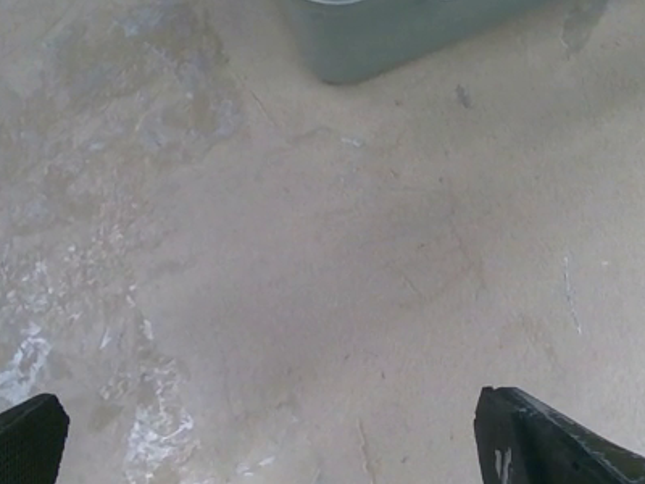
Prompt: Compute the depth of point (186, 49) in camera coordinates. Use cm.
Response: Approximately 31.6 centimetres.

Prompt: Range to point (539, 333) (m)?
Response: Depth: 0.295 metres.

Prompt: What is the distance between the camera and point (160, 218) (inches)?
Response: The camera is 11.9 inches from point (160, 218).

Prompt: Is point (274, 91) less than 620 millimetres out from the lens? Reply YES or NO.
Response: YES

